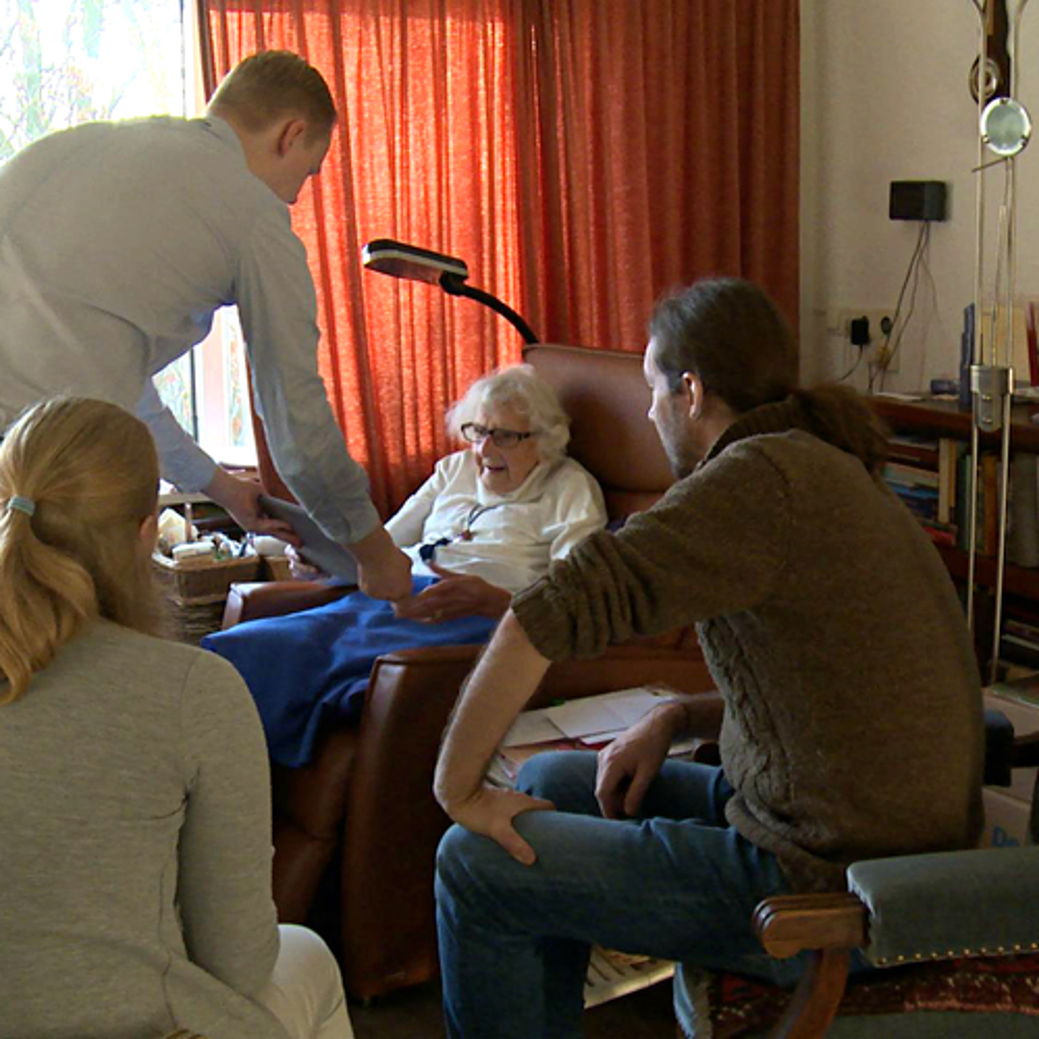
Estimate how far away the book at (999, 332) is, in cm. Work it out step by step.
Edge pixels: (1024, 301), (1024, 384)
Physical size ≈ 18.8 cm
Apparent size = 384 − 301 = 83 px
Focal length ≈ 1310 px
Distance from the camera = focal length × physical size ÷ apparent size = 1310 × 18.8 ÷ 83 = 296.7 cm
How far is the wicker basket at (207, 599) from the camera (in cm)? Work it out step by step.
Edge pixels: (155, 567), (260, 567)
Physical size ≈ 26.9 cm
Apparent size = 260 − 155 = 105 px
Distance from the camera = focal length × physical size ÷ apparent size = 1310 × 26.9 ÷ 105 = 335.6 cm
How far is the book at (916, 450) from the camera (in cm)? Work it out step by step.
Edge pixels: (888, 446), (938, 456)
Physical size ≈ 12.5 cm
Apparent size = √((938 − 888)² + (456 − 446)²) = 51 px
Distance from the camera = focal length × physical size ÷ apparent size = 1310 × 12.5 ÷ 51 = 321.1 cm
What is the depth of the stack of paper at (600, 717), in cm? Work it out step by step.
Edge pixels: (510, 729), (672, 699)
Physical size ≈ 27.9 cm
Apparent size = √((672 − 510)² + (729 − 699)²) = 165 px
Distance from the camera = focal length × physical size ÷ apparent size = 1310 × 27.9 ÷ 165 = 221.5 cm
